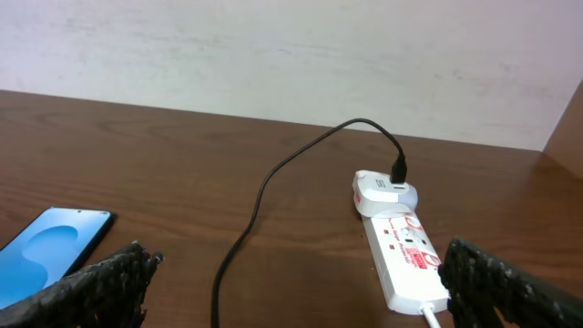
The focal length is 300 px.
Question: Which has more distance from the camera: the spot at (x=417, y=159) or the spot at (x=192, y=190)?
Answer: the spot at (x=417, y=159)

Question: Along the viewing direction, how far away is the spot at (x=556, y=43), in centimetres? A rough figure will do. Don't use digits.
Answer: fifty-three centimetres

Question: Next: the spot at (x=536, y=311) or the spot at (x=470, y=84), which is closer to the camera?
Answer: the spot at (x=536, y=311)

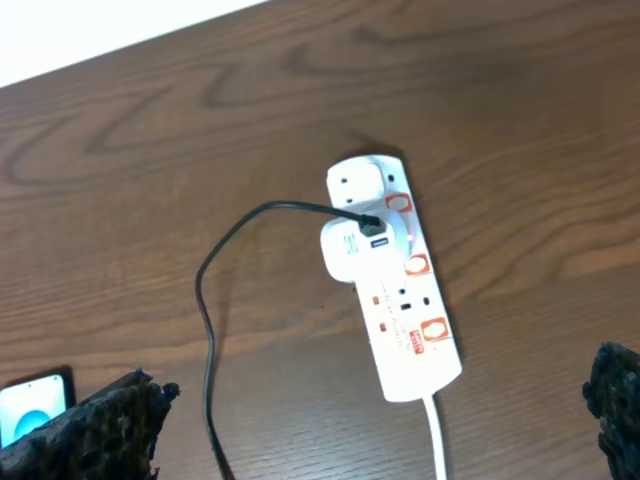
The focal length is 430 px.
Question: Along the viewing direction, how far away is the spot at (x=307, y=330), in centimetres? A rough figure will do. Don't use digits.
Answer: thirty-nine centimetres

